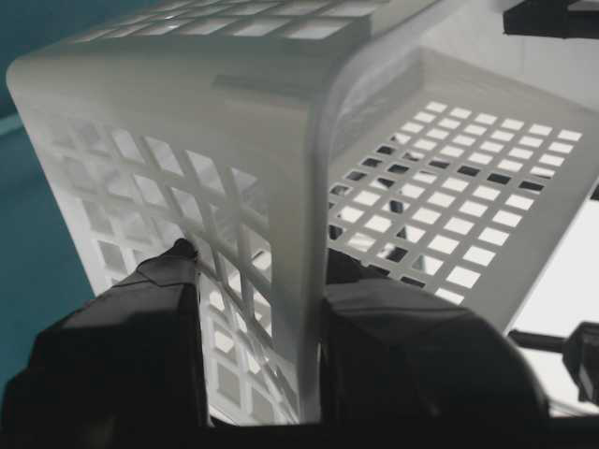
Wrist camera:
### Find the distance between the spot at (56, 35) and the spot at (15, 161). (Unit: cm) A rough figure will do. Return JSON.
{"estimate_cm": 12}

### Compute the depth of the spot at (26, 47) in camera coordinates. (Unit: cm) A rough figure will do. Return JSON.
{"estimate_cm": 54}

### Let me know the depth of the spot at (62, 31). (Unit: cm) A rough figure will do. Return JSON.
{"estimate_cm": 55}

